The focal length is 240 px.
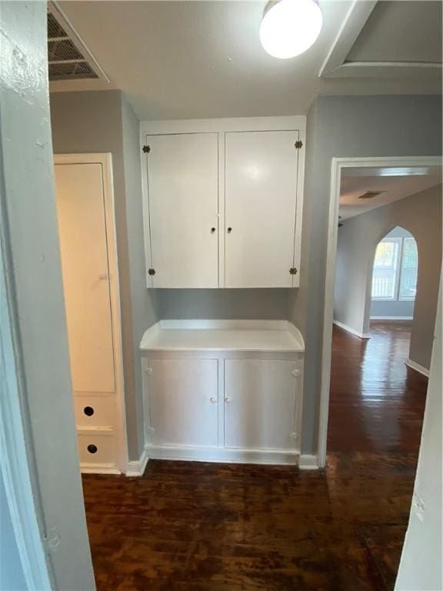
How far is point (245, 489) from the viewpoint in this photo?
1.58 m

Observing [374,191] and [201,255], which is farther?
[374,191]

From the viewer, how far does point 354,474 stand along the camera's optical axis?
170cm

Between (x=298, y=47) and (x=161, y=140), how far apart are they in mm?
1029

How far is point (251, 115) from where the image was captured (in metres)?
1.64

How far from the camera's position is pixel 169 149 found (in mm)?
1710

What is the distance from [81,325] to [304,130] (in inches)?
78.2

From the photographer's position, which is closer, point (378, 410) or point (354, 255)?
point (378, 410)

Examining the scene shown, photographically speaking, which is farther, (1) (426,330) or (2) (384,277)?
(2) (384,277)

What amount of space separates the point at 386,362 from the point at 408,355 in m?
0.38

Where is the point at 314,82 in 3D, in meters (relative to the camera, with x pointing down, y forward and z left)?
(-1.19, 1.35, -0.52)

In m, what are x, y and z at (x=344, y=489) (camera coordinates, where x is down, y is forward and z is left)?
(1.26, 1.58, -0.81)

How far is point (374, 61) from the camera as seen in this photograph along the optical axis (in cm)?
123

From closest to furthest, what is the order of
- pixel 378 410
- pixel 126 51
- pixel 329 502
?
pixel 126 51 < pixel 329 502 < pixel 378 410

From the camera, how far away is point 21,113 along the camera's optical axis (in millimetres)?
403

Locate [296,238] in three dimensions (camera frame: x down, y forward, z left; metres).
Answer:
(-0.41, 1.75, -0.54)

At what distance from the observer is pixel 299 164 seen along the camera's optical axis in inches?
66.4

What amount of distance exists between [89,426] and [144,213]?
5.10ft

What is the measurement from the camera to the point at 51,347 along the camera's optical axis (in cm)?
48

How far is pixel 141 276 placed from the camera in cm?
174

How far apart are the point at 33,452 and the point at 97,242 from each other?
132 centimetres

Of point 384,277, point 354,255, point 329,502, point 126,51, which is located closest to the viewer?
point 126,51

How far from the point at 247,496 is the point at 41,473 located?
151cm
